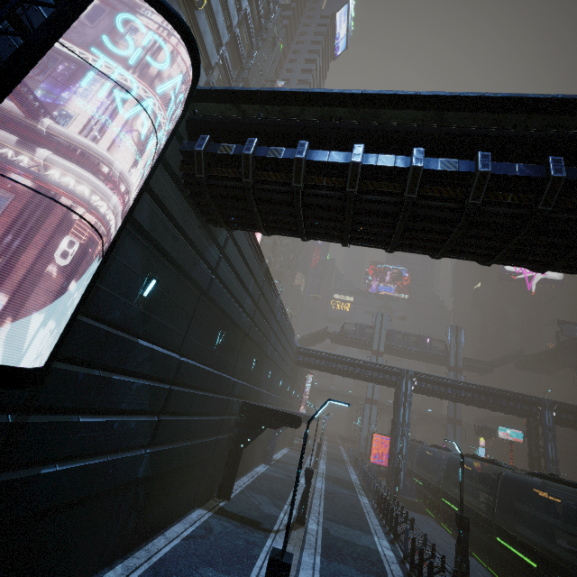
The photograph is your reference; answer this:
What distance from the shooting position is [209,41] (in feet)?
78.7

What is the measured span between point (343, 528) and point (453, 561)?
229 inches

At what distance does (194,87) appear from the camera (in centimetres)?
640

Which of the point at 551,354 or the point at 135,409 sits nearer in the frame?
the point at 135,409

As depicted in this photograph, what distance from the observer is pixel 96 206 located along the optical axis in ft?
19.3

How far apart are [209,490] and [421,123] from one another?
706 inches

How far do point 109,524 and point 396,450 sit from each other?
28.9m

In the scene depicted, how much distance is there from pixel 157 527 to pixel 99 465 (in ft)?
18.5

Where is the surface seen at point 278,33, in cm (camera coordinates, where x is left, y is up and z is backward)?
(164, 4028, -4562)

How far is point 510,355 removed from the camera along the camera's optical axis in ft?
180

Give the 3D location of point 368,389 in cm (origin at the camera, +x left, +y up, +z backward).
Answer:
(-1492, -1879, -5394)

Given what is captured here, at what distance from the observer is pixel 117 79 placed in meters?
5.65

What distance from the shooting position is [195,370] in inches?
423

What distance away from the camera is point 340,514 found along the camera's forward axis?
17891 millimetres

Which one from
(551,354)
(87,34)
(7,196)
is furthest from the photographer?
(551,354)

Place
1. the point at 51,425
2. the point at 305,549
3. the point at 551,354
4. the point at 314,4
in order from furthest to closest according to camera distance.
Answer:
the point at 314,4 > the point at 551,354 > the point at 305,549 > the point at 51,425

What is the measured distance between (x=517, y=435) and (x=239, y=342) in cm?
3937

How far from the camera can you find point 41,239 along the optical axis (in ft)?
16.3

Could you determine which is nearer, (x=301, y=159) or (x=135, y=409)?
(x=301, y=159)

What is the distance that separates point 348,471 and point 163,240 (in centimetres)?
3688

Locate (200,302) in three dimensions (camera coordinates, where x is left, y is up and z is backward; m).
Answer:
(3.26, -0.52, -10.71)

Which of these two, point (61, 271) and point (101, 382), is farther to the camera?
point (101, 382)

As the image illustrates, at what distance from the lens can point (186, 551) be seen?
9.84m
